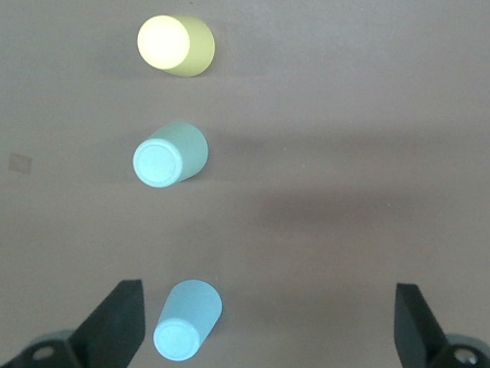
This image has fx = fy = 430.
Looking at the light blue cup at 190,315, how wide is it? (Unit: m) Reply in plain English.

I'd estimate 0.062 meters.

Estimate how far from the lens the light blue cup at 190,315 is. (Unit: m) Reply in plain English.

About 0.527 meters.

